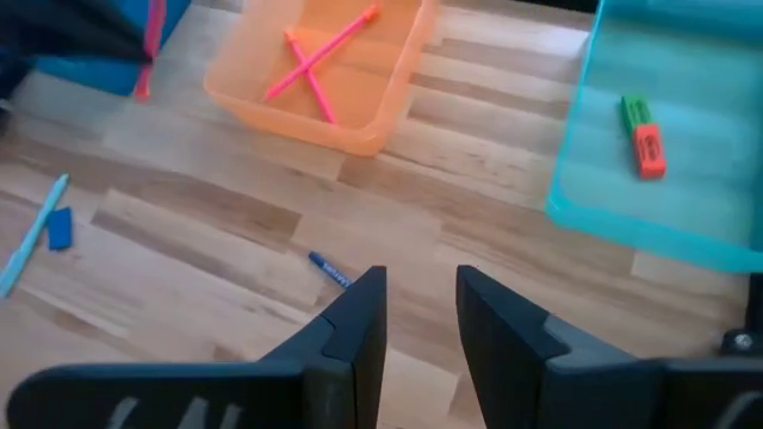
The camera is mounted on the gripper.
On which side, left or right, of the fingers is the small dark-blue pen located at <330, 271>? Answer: Left.
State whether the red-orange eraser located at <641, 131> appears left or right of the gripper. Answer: Right.
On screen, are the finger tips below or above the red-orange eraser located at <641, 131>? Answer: Below.
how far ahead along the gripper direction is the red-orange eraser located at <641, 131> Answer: 10.8 inches.
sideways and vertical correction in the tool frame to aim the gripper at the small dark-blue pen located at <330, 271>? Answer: Left by 2.7 inches, down by 4.9 inches.
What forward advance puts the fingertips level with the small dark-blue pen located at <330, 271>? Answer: 9.1 inches.
